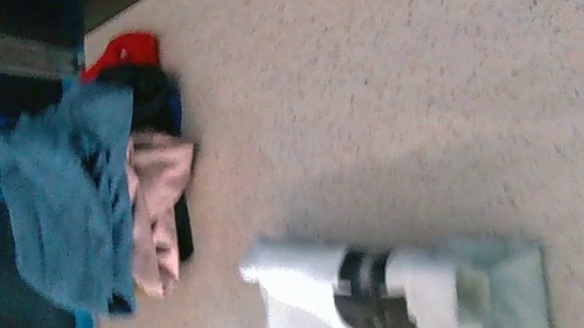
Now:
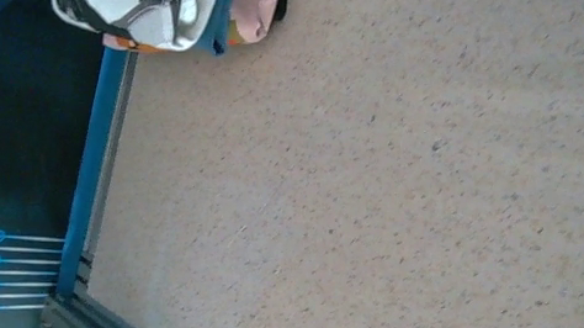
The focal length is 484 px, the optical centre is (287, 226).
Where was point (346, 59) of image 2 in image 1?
[245, 301]
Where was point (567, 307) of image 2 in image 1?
out of view
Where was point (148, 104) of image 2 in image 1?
[113, 323]
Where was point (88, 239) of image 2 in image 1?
out of view
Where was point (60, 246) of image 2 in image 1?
out of view
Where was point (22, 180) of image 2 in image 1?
out of view
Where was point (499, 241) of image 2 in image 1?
out of view
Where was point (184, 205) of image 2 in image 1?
out of view
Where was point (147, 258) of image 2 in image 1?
out of view
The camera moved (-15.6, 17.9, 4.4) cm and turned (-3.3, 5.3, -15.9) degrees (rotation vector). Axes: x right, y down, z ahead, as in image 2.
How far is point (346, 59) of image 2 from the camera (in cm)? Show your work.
Match in image 1: (245, 301)
Lens distortion: small
Corrected for the turn = (245, 301) rotated by (3.3, -5.3, 15.9) degrees = (185, 253)
Parallax in y = 253 - 59 = 194 px
Pixels from centre = 253 - 226 = 27 px
Depth = (focal length * move down - pixels from centre * move ahead) / parallax = (484 * 17.9 - 27 * 4.4) / 194 = (8663.6 - 118.8) / 194 = 8544.8 / 194 = 44.0 cm
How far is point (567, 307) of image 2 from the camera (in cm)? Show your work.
Match in image 1: out of view, so can't triangulate
Estimated depth ≈ 31.2 cm
